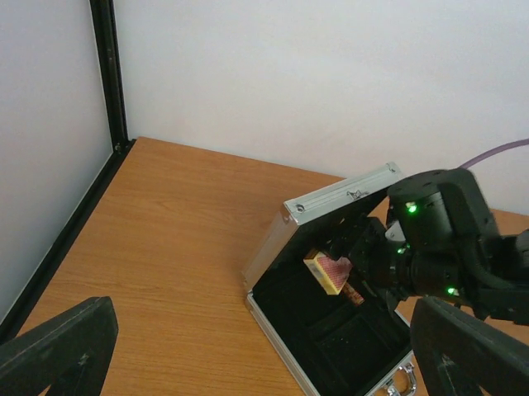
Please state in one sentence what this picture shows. A black robotic arm reaches over an open, black-lined case with silver edges on a wooden surface, with a small red and pale yellow box near its gripper.
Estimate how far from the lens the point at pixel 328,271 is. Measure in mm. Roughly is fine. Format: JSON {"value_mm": 439}
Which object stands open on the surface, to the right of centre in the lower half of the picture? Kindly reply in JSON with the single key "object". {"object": "case with silver edges and a black interior"}
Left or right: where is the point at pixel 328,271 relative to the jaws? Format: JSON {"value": "right"}
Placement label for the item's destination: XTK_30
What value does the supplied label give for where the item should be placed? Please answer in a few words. XTK_30
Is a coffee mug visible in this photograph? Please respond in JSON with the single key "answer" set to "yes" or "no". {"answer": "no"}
